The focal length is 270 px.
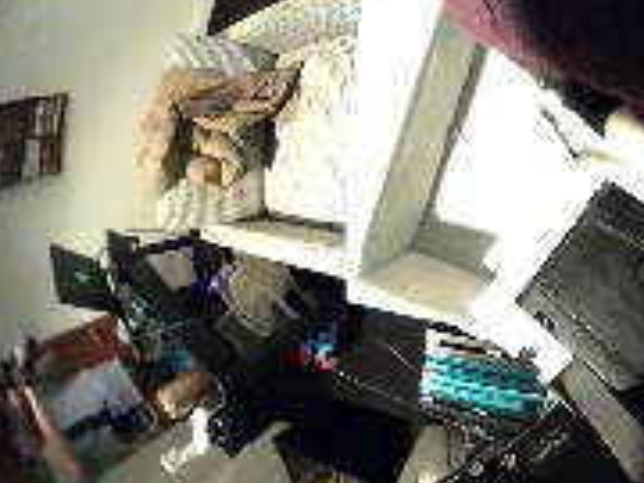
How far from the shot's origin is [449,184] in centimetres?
31.5

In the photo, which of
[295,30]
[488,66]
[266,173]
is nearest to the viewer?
[488,66]

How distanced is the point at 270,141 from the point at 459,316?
0.95m

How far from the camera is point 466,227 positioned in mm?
310

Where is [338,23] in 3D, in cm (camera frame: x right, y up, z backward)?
(0.0, 64.5, -68.7)

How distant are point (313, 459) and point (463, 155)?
1.44 metres

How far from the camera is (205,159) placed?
0.81m

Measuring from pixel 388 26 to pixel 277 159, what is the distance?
696 mm

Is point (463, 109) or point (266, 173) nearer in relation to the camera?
point (463, 109)

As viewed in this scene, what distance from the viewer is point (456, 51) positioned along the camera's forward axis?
215mm

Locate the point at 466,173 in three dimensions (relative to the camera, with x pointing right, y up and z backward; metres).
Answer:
(0.175, 0.088, -0.299)

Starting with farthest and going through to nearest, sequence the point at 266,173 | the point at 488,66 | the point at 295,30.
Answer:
1. the point at 266,173
2. the point at 295,30
3. the point at 488,66

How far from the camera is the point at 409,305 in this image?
0.22 meters

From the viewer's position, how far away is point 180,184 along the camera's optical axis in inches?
33.43

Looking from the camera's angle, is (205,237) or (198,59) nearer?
(198,59)

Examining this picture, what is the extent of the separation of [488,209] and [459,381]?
0.32 meters

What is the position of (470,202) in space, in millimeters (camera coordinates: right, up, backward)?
(182, 52, -302)

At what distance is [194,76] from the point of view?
760 millimetres

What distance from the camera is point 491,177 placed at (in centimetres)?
28.0

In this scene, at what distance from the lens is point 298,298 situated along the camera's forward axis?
3.620 ft

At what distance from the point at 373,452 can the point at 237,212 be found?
4.193ft

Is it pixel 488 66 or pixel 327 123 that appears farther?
pixel 327 123

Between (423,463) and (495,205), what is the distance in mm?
1213
